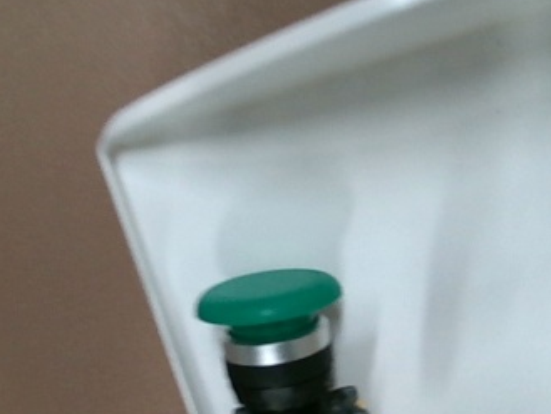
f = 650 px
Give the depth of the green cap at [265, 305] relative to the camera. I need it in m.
Roughly 0.164m from the viewpoint.

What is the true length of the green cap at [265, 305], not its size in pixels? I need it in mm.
It measures roughly 37mm.

